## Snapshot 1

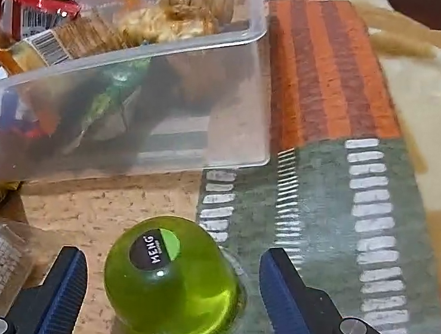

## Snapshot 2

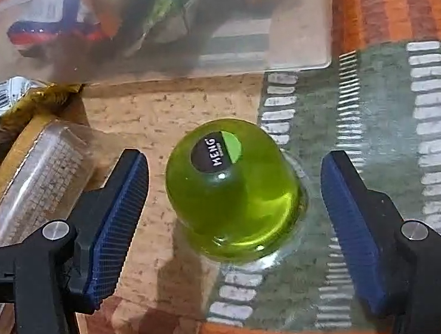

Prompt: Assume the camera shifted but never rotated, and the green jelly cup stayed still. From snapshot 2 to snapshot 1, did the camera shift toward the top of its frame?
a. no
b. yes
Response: b

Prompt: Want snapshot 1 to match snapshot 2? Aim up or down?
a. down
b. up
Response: a

